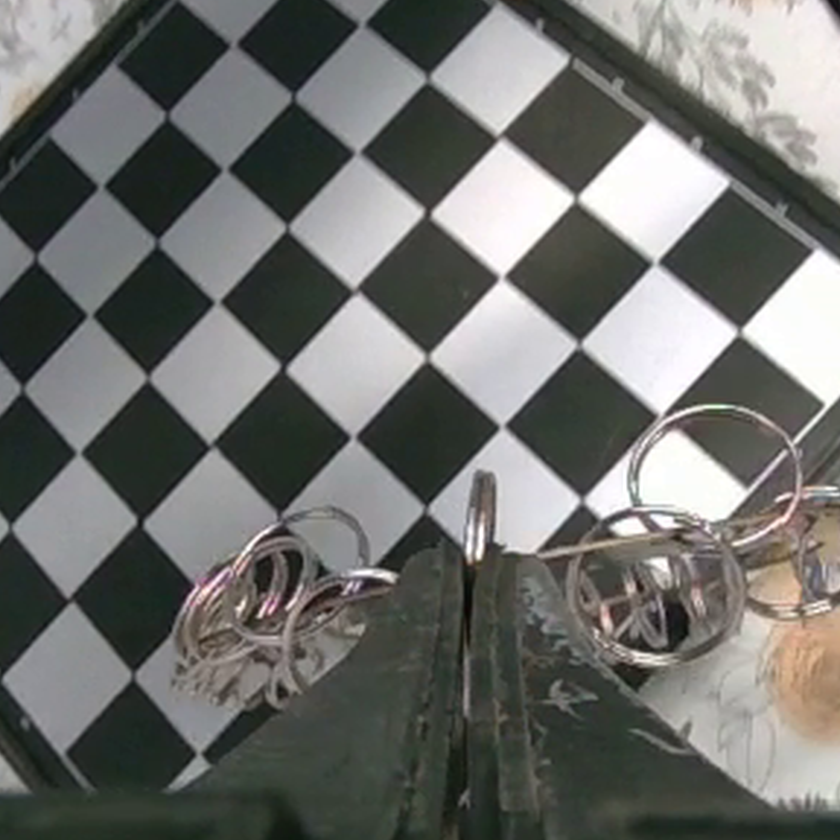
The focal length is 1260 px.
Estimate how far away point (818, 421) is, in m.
0.376
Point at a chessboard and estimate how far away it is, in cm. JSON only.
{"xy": [374, 246], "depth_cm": 42.6}
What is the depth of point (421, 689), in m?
0.098
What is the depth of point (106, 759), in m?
0.407
